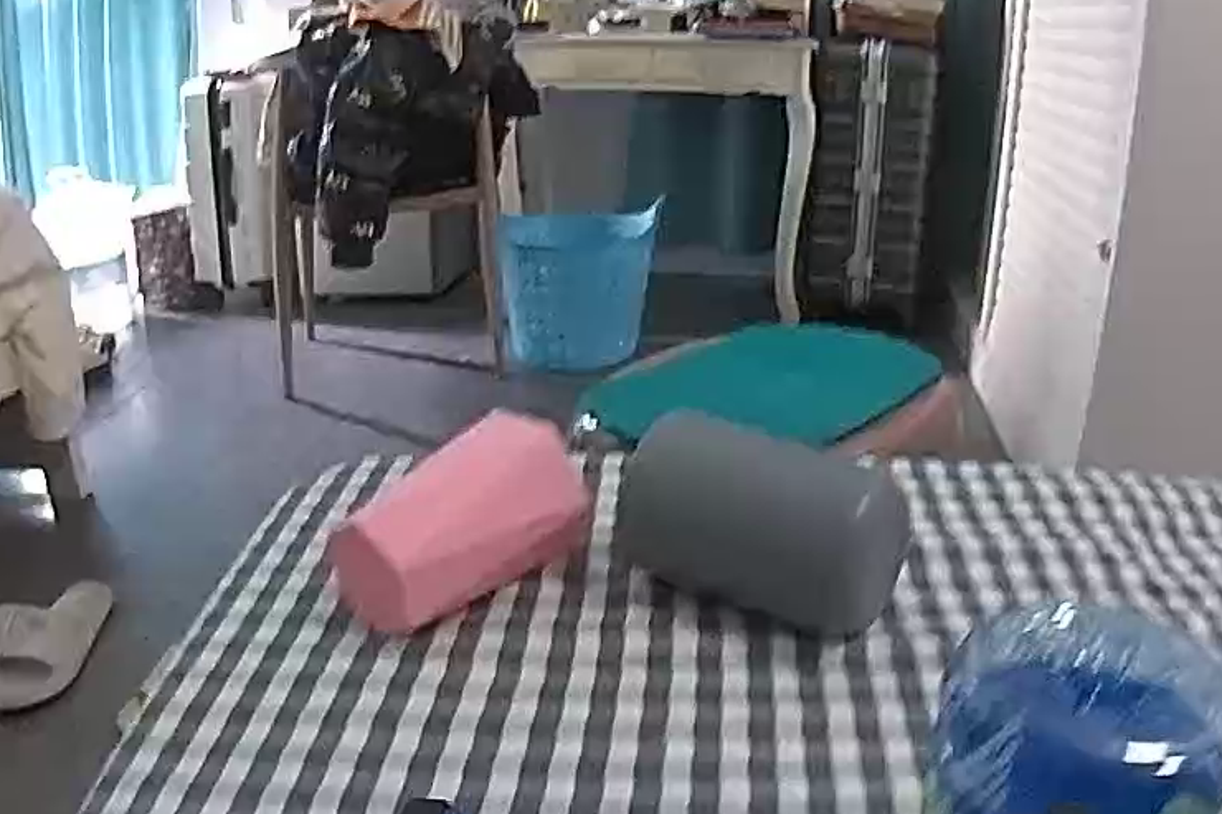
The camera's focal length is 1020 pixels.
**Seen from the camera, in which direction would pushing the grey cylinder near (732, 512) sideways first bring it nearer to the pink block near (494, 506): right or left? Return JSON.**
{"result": "left"}

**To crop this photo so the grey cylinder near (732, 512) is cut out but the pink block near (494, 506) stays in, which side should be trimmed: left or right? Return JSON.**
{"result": "right"}

